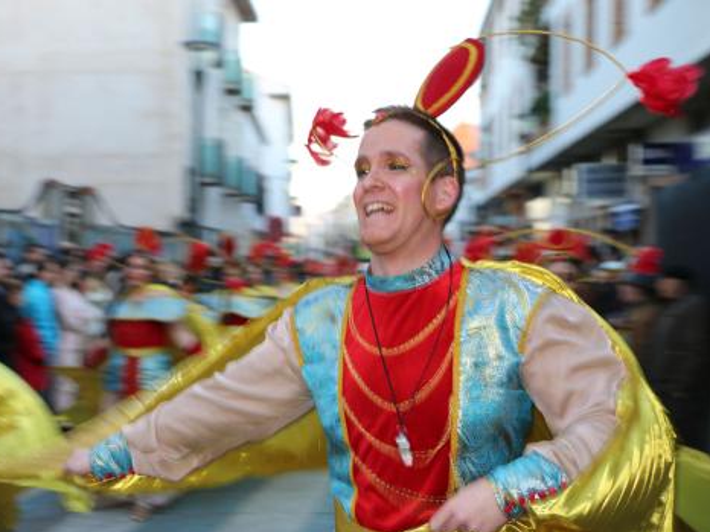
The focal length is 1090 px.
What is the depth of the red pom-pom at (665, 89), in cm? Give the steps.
Opposite edges: (627, 75), (702, 75)
True size ≈ 19.2 cm
Apparent size = 702 − 627 = 75 px
Depth = focal length × true size ÷ apparent size = 1090 × 19.2 ÷ 75 = 279.0 cm
